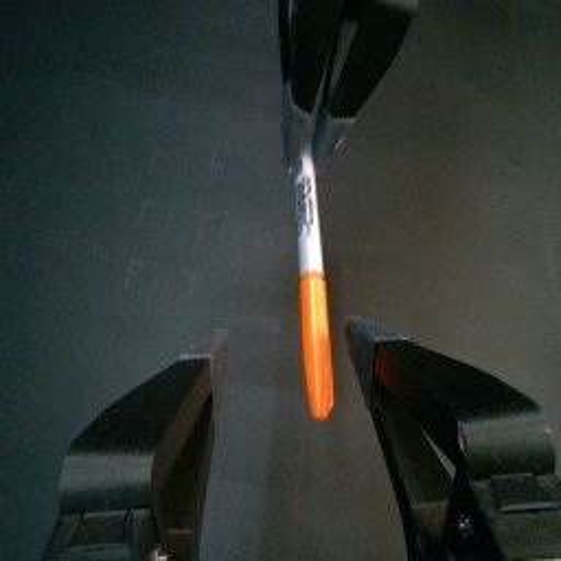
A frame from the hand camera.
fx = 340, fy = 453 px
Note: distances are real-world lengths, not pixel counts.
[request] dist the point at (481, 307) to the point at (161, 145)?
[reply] My estimate is 292 millimeters.
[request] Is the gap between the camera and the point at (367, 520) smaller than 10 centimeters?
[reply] Nope
